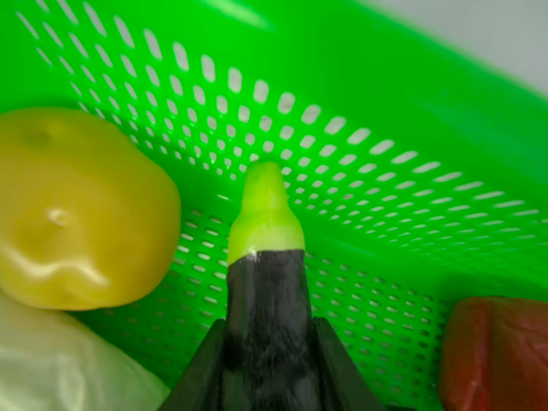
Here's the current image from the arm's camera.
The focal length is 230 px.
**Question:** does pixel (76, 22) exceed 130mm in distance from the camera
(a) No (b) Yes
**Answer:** a

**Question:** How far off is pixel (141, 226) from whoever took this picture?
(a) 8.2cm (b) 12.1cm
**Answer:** a

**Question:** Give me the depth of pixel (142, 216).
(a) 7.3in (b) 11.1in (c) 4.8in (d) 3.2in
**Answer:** d

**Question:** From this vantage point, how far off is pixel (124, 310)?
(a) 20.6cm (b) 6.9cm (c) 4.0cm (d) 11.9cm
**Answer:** d

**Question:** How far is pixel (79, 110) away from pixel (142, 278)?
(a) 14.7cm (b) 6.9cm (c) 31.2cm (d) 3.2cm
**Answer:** b

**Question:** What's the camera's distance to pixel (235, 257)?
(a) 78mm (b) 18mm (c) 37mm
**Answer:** a

